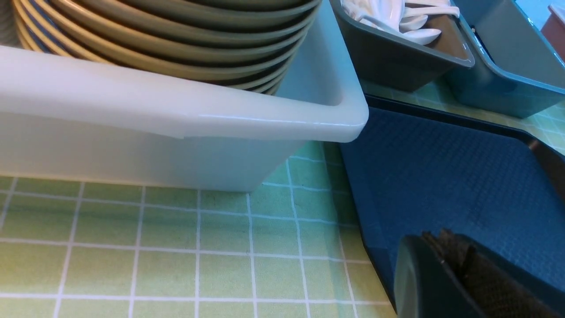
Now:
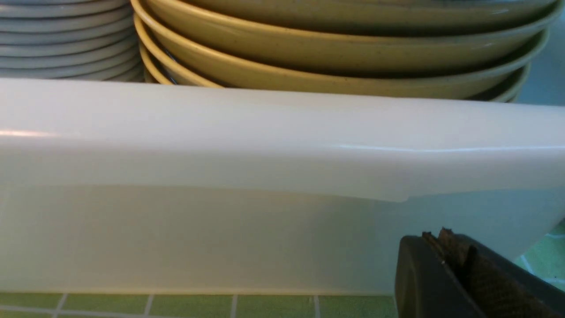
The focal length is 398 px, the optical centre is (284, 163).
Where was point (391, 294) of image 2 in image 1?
[198, 188]
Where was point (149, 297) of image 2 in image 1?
[28, 180]
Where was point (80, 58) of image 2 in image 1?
out of view
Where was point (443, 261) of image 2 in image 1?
on the gripper
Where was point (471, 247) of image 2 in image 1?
on the gripper
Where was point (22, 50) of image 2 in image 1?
out of view
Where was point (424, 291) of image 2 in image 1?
on the gripper
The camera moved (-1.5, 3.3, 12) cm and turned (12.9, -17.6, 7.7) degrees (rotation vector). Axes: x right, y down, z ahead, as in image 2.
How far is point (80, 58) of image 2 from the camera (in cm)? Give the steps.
Same point in image 1: out of view, so can't triangulate
Estimated depth ~ 21.1 cm
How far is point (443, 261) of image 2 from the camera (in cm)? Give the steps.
Same point in image 1: it moves with the camera, so can't triangulate
Estimated depth ~ 9.8 cm
